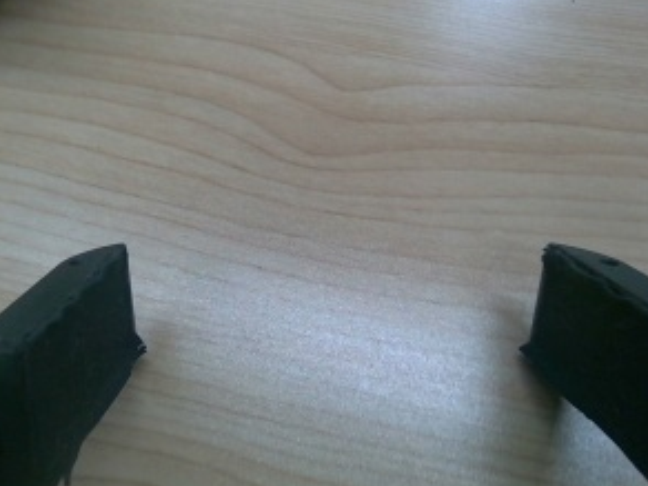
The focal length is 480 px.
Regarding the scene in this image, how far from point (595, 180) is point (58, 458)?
12.9 cm

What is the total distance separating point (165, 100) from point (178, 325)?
69 millimetres

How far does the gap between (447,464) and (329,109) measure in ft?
0.305

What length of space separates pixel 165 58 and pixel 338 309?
3.80 inches

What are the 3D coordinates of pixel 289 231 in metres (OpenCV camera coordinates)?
(-0.008, -0.003, 0.117)

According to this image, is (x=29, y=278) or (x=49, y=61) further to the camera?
(x=49, y=61)

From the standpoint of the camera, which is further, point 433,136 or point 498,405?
point 433,136

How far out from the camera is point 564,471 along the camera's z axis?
93 mm

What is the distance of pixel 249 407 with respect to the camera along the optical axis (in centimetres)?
9.6

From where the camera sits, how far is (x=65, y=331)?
63 mm

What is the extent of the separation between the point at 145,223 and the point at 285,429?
0.060 m

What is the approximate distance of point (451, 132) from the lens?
132 millimetres

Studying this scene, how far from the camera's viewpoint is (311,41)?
0.149 m

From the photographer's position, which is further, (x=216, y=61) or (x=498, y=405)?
(x=216, y=61)

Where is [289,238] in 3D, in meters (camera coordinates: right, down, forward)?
(-0.008, -0.001, 0.116)

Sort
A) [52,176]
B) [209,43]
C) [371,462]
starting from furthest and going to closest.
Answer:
[209,43], [52,176], [371,462]

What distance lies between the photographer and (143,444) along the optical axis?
0.302 ft

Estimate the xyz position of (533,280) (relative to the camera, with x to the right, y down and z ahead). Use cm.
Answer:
(4.7, 0.8, 11.2)

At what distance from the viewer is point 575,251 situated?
85mm

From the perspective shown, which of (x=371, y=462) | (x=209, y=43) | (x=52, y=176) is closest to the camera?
(x=371, y=462)

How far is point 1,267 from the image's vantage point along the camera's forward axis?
4.34 inches

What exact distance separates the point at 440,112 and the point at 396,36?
3.3cm

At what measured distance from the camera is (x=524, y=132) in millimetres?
133
